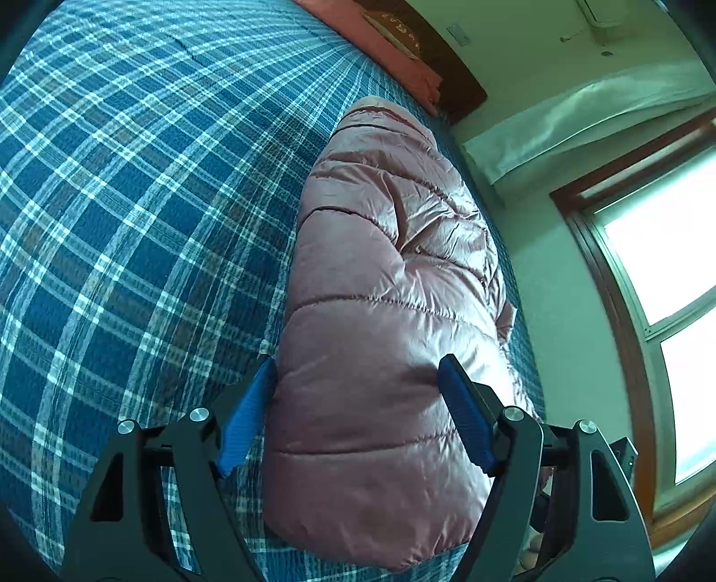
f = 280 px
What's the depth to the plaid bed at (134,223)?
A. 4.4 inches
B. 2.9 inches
A.
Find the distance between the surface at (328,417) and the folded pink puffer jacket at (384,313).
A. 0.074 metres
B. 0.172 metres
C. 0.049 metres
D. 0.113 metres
C.
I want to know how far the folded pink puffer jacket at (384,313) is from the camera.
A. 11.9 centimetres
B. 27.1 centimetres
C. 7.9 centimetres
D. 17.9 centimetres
A.
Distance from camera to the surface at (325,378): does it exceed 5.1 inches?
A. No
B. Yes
A.
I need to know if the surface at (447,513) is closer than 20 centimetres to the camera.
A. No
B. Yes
B.
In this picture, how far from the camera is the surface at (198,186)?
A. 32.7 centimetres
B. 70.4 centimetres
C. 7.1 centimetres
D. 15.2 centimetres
D.
